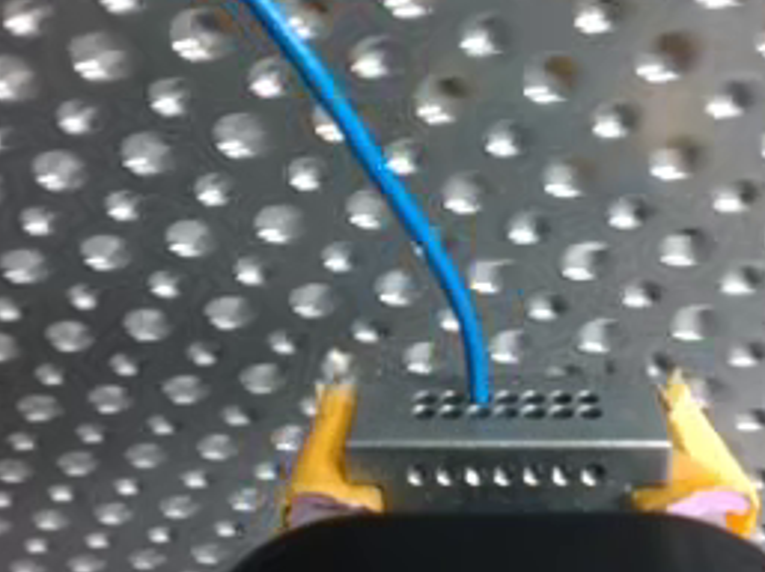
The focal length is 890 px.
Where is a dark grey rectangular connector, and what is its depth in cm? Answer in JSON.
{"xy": [552, 451], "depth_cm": 11.3}
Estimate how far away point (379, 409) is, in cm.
12.1
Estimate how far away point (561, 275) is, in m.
0.185
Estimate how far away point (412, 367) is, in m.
0.204
